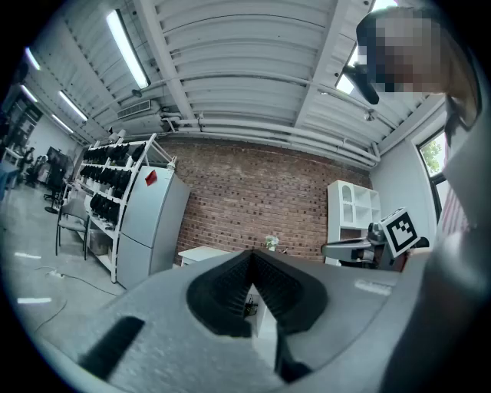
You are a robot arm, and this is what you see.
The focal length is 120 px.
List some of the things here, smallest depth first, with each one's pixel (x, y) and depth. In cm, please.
white table: [192, 255]; 93.3 cm
white flower: [271, 240]; 128.7 cm
white metal rack: [153, 153]; 135.0 cm

